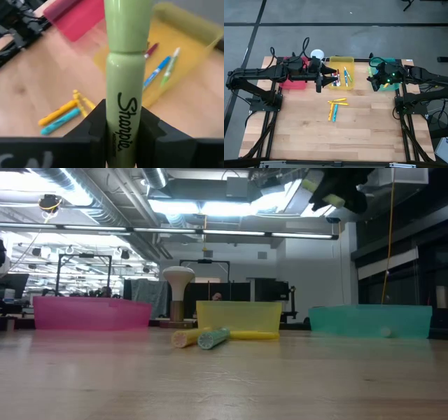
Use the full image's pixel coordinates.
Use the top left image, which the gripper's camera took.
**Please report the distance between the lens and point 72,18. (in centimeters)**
60.4

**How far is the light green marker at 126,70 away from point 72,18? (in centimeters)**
62.5

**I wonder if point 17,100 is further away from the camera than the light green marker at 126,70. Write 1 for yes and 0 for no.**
1

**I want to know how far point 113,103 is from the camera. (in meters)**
0.069

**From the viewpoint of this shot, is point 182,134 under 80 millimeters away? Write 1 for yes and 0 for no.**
1

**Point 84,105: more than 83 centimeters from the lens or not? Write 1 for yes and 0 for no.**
0

